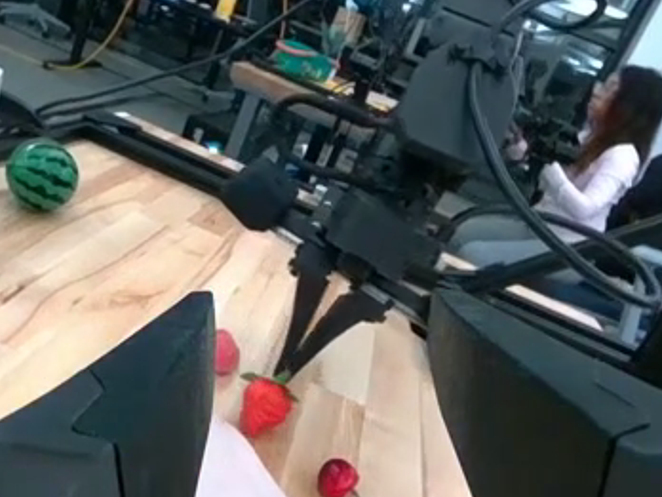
Q1. If the strawberry at column 269, row 400 stays put and the green striped ball is nudged sideways toward it, is the green striped ball nudged left or right?
A1. Right.

Q2. Where should a text box go to avoid covering the green striped ball, right or left?
A2. Right.

Q3. Which would need the larger protective sleeve, the green striped ball or the strawberry at column 269, row 400?
A3. The green striped ball.

Q4. If a slot were just wide enough for the green striped ball to pass through, could the strawberry at column 269, row 400 pass through it too?
A4. Yes.

Q5. Pulling the red fruit at column 231, row 364 toward the side edge of the photo it's closest to: right or left?
A5. Left.

